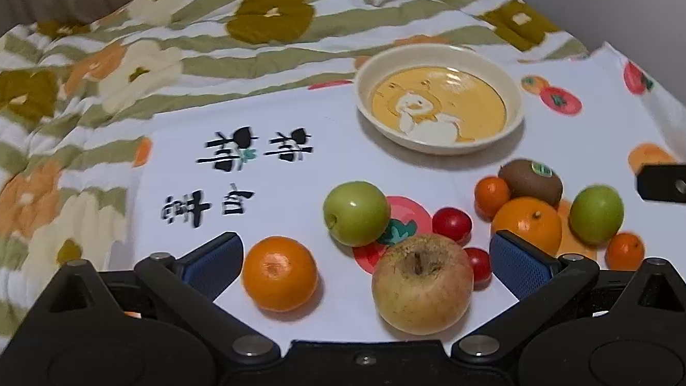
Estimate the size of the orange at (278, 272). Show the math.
Physical span ≈ 5.9 cm
Endpoints: (259, 241), (301, 308)
Span in the image = √((301 - 259)² + (308 - 241)²) = 79 px
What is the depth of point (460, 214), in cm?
31.6
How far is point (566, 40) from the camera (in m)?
0.831
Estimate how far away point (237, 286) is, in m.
0.296
